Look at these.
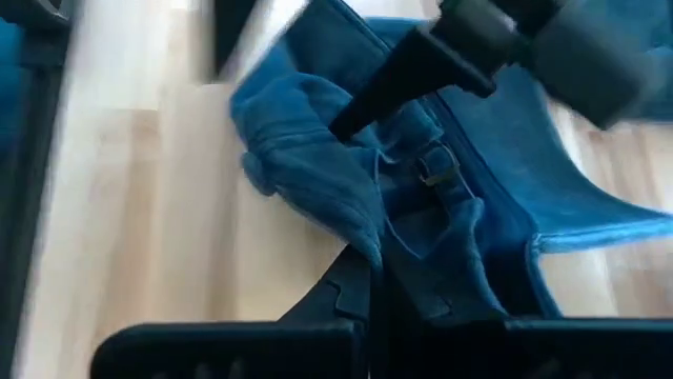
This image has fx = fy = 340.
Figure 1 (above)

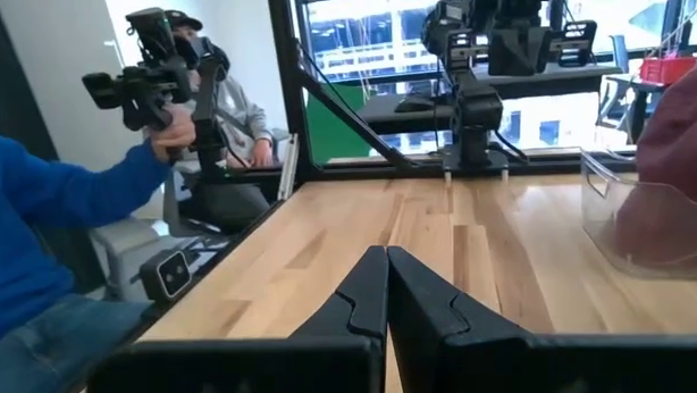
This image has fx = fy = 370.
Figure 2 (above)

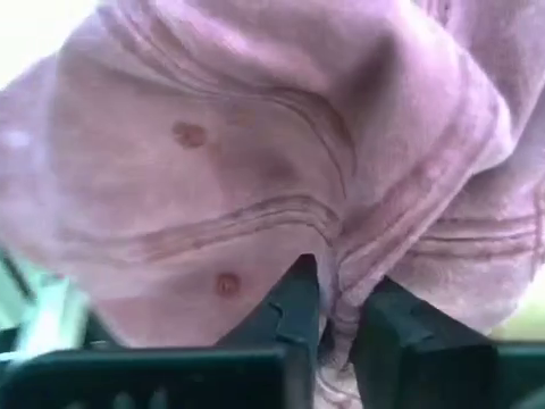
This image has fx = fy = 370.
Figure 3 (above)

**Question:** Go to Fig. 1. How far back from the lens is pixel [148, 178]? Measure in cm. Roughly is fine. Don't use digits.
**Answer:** eighteen centimetres

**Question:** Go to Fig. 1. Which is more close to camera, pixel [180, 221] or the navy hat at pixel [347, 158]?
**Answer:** the navy hat at pixel [347, 158]

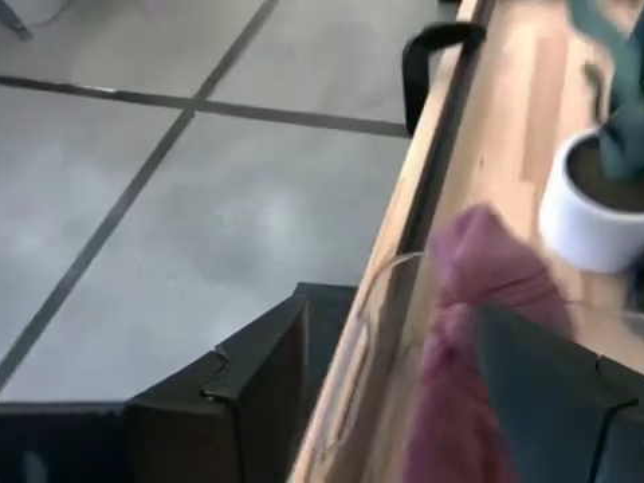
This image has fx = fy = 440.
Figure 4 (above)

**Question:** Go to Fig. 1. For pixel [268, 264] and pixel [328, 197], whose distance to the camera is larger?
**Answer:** pixel [268, 264]

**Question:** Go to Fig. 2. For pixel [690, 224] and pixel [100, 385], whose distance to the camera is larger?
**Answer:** pixel [690, 224]

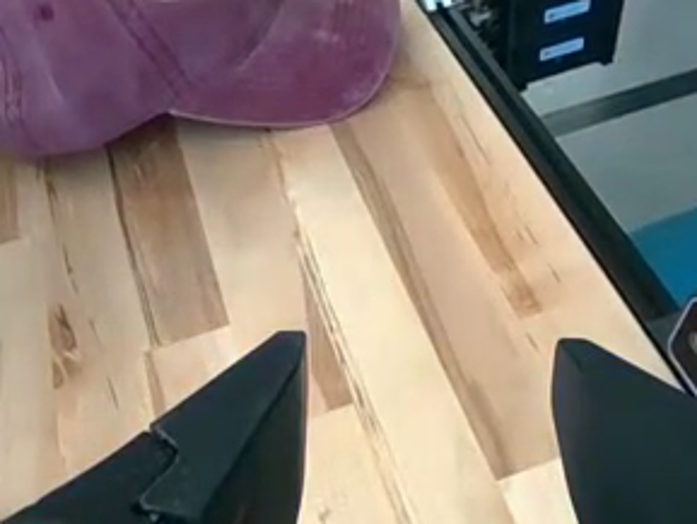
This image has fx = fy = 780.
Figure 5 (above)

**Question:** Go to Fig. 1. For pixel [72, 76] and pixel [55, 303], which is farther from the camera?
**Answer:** pixel [72, 76]

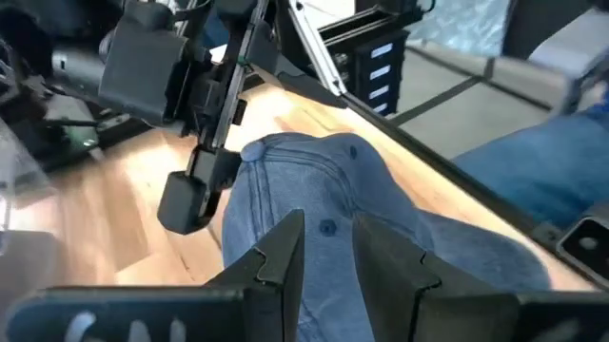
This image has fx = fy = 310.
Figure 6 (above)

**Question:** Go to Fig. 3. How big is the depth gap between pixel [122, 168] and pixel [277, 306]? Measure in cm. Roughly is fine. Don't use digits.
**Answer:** five centimetres

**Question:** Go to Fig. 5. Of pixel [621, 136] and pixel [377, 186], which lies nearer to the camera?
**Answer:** pixel [377, 186]

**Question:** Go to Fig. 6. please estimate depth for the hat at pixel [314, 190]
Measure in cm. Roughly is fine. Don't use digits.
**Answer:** seventeen centimetres

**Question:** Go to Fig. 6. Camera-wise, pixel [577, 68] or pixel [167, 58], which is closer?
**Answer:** pixel [167, 58]

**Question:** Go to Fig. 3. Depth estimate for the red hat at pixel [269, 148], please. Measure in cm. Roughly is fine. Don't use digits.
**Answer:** eleven centimetres

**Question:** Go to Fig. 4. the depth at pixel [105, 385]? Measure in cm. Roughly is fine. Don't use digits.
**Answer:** one hundred thirty-eight centimetres

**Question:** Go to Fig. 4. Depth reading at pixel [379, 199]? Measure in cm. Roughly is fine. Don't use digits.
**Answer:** one hundred fifty-four centimetres

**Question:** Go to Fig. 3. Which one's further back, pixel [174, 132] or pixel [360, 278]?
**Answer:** pixel [174, 132]

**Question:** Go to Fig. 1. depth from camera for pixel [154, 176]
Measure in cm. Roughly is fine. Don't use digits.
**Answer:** eighteen centimetres

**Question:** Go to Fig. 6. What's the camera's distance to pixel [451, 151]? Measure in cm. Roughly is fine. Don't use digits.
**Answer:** one hundred forty-five centimetres

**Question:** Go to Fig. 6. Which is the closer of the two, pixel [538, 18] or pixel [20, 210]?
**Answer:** pixel [20, 210]

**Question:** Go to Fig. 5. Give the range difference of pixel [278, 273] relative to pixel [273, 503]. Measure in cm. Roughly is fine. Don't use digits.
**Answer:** thirty-two centimetres

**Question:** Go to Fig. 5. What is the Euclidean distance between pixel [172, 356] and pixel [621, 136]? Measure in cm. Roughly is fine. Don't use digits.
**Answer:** one hundred thirty-seven centimetres

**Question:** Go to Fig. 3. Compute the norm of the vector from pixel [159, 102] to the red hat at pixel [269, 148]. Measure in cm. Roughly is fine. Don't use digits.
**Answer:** three centimetres

